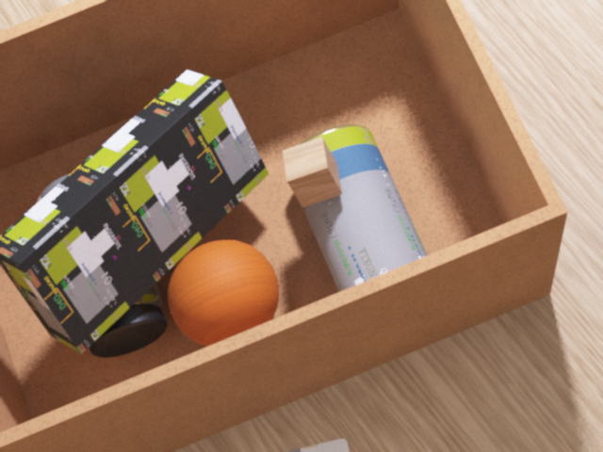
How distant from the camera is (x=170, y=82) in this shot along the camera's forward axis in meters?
1.044

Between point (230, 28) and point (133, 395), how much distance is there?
0.994 feet

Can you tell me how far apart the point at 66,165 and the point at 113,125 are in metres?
0.047

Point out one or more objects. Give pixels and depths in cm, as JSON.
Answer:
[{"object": "box", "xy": [132, 210], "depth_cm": 92.4}]

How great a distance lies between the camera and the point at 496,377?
38.48 inches

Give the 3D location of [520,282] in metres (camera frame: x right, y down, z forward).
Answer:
(0.145, 0.037, 0.933)

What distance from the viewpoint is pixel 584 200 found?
101.4cm

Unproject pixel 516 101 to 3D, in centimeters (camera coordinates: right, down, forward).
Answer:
(16.0, -9.3, 104.5)

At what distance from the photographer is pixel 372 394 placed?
98.3cm

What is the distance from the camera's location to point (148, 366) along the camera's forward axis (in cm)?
100.3

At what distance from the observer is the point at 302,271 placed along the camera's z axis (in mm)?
1015

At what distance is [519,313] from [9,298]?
0.369 meters

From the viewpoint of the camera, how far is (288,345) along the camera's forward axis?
2.821 feet

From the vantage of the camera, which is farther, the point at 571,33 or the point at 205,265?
the point at 571,33

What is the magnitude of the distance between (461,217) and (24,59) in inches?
12.84

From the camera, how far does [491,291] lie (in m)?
0.926

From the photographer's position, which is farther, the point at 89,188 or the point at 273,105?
the point at 273,105

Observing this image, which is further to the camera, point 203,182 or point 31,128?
point 31,128
